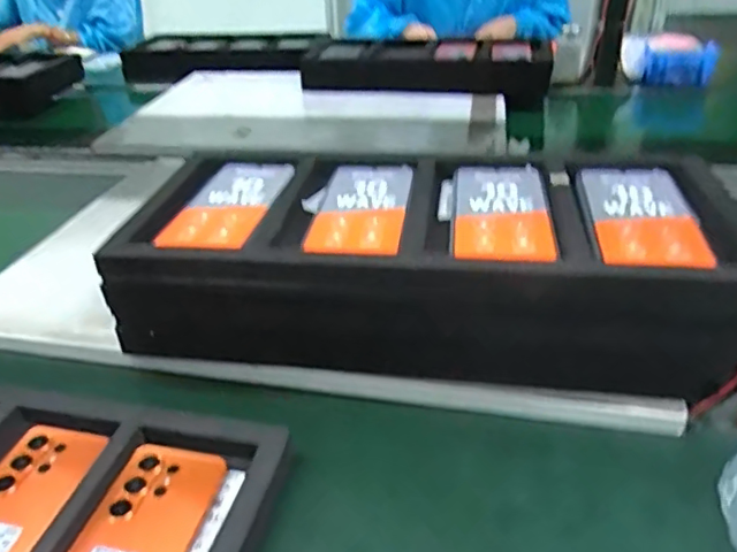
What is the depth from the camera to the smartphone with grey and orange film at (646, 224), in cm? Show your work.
Edge pixels: (578, 173), (716, 266)
True span across the line of sight ≈ 13.3 cm
Span in pixels = √((716 − 578)² + (266 − 173)²) = 166 px
Focal length ≈ 640 px
Distance from the camera = focal length × true span / span in pixels = 640 × 13.3 / 166 = 51.3 cm
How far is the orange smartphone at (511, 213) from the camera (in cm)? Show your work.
Edge pixels: (452, 222), (552, 223)
True span across the line of sight ≈ 8.4 cm
Span in pixels = √((552 − 452)² + (223 − 222)²) = 100 px
Distance from the camera = focal length × true span / span in pixels = 640 × 8.4 / 100 = 53.8 cm
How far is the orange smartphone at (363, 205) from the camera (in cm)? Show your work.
Edge pixels: (303, 250), (412, 169)
True span across the line of sight ≈ 11.9 cm
Span in pixels = √((412 − 303)² + (250 − 169)²) = 136 px
Distance from the camera = focal length × true span / span in pixels = 640 × 11.9 / 136 = 56.0 cm
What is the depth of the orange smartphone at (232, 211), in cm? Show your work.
Edge pixels: (153, 244), (294, 167)
True span across the line of sight ≈ 14.7 cm
Span in pixels = √((294 − 153)² + (244 − 167)²) = 161 px
Distance from the camera = focal length × true span / span in pixels = 640 × 14.7 / 161 = 58.4 cm
